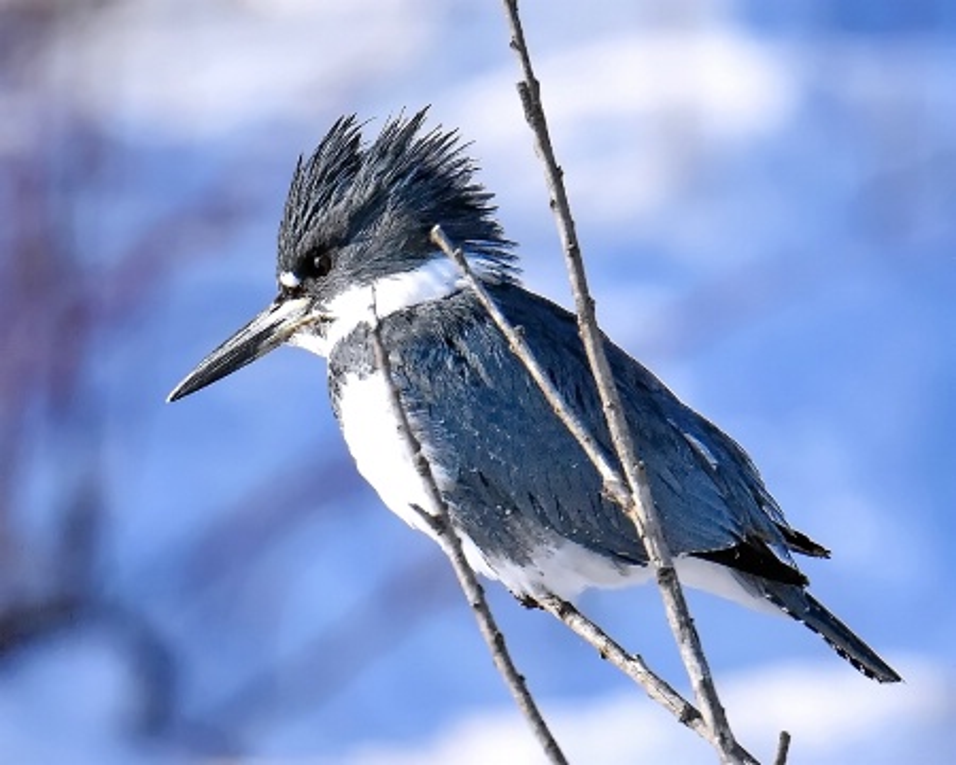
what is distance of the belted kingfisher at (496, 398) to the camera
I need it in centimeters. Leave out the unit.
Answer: 87.5
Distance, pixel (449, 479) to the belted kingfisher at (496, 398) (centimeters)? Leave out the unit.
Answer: 3.3
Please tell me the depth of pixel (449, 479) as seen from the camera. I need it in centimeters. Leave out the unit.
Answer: 87.0
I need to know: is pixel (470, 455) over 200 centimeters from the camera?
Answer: no
